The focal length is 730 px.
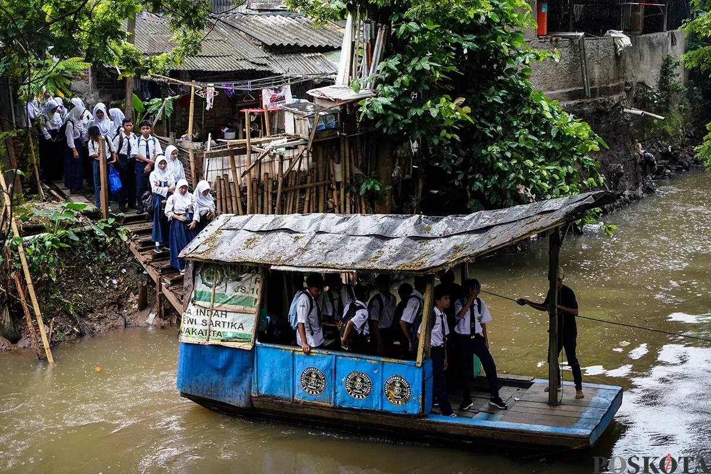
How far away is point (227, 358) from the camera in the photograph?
809 centimetres

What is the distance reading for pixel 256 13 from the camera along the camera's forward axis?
718 inches

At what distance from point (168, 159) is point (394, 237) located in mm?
5388

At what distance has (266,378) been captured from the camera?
311 inches

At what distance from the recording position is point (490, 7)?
12.3 meters

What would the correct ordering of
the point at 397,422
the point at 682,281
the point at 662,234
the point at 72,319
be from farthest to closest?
1. the point at 662,234
2. the point at 682,281
3. the point at 72,319
4. the point at 397,422

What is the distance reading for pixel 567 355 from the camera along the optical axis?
24.9 ft

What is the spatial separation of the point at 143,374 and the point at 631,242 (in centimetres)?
1042

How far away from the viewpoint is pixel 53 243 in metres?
10.9

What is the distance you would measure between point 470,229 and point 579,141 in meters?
6.96

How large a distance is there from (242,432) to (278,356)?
999mm

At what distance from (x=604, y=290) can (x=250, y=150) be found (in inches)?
250

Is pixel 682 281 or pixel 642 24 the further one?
pixel 642 24

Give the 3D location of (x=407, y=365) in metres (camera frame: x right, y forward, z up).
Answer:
(0.51, 7.08, -1.25)

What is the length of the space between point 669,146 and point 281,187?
16.7 metres

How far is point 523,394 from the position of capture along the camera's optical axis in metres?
7.75

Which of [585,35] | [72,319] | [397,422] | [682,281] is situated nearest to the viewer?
[397,422]

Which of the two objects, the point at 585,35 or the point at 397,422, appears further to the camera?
the point at 585,35

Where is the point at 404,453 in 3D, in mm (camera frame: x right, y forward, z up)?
(499, 7387, -2184)

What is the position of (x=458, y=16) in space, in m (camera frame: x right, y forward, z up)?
(1.72, 12.16, 3.65)

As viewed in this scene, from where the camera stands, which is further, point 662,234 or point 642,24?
point 642,24

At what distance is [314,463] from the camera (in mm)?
7395

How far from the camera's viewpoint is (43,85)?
8500mm
